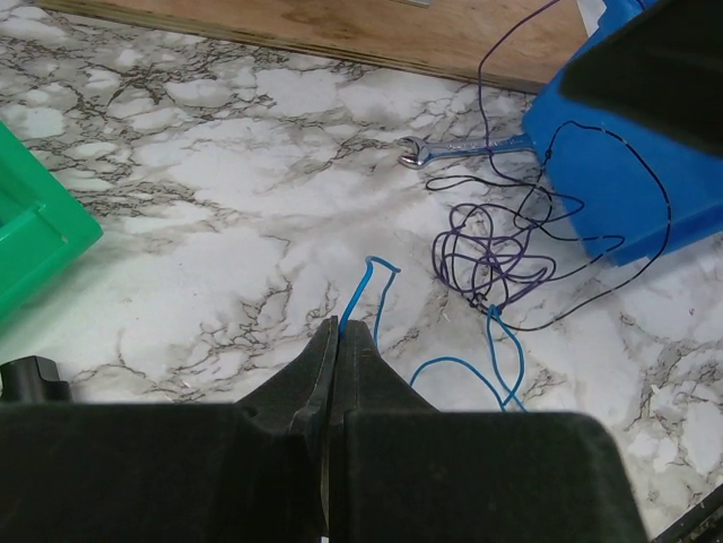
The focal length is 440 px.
The camera sees the spot at (261, 367) at a depth of 238 mm.
Taking depth into account, the spot at (229, 84) and the spot at (92, 328) are 178 mm apart.
From where the picture was taken, the spot at (229, 84) is about 295 mm away.
The Euclidean distance from the spot at (371, 136) to the spot at (148, 101) measures 145 mm.
The range from the camera to the spot at (148, 101) is 273 mm.
